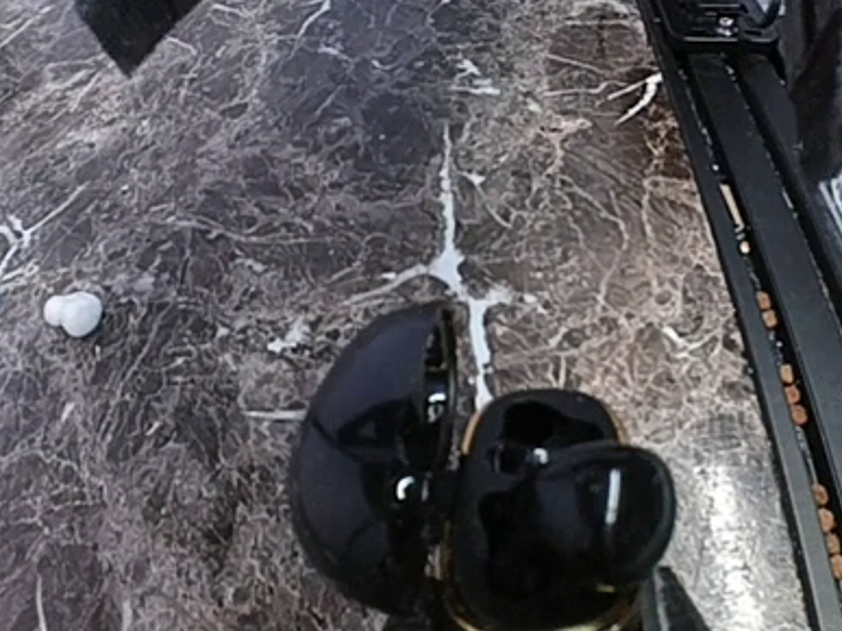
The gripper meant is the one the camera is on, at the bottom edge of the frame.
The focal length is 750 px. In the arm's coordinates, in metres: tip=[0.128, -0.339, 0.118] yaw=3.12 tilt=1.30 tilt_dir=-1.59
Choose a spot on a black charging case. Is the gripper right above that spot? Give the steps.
Black charging case: at (540, 529)
Where the gripper would land: (544, 603)
Error right in the image ≈ -0.001 m
Error up in the image ≈ -0.005 m, after correcting for the viewing angle (in raw pixels, the point is above the landing spot)
Image right, in the arm's axes = (cos(yaw), sin(yaw)) = (cos(3.12), sin(3.12)) = (-1.000, 0.022)
Image up, in the arm's axes = (-sin(yaw), cos(yaw)) = (-0.022, -1.000)
Move = error right · image right + error up · image up = -0.001 · (-1.000, 0.022) + (-0.005) · (-0.022, -1.000) = (0.001, 0.005) m
Goal = tip + move = (0.128, -0.339) + (0.001, 0.005) = (0.129, -0.334) m
Length of the move = √(0.001² + 0.005²) = 0.005 m
Lined up (within 0.02 m)? 0.005 < 0.02, so yes
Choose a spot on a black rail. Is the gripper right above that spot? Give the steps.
Black rail: at (808, 401)
Where the gripper would land: (544, 603)
Error right in the image ≈ 0.097 m
Error up in the image ≈ 0.111 m
Image right, in the arm's axes = (cos(yaw), sin(yaw)) = (cos(3.12), sin(3.12)) = (-1.000, 0.022)
Image up, in the arm's axes = (-sin(yaw), cos(yaw)) = (-0.022, -1.000)
Move = error right · image right + error up · image up = 0.097 · (-1.000, 0.022) + 0.111 · (-0.022, -1.000) = (-0.099, -0.109) m
Goal = tip + move = (0.128, -0.339) + (-0.099, -0.109) = (0.029, -0.448) m
Length of the move = √((-0.099)² + (-0.109)²) = 0.147 m
Lined up (within 0.02 m)? 0.147 ≥ 0.02, so no
